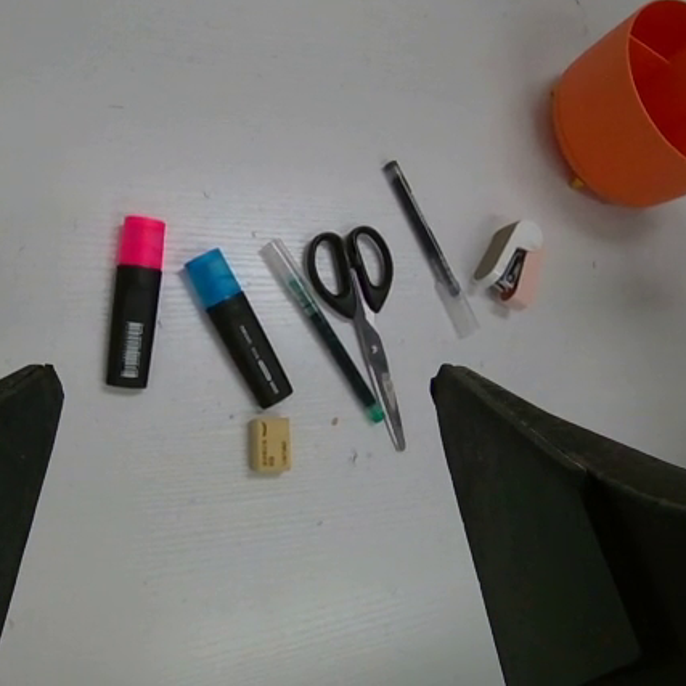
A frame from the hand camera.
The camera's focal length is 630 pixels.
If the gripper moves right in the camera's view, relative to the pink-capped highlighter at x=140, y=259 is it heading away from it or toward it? Away from it
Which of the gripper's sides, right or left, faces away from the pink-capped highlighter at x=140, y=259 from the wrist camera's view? Right
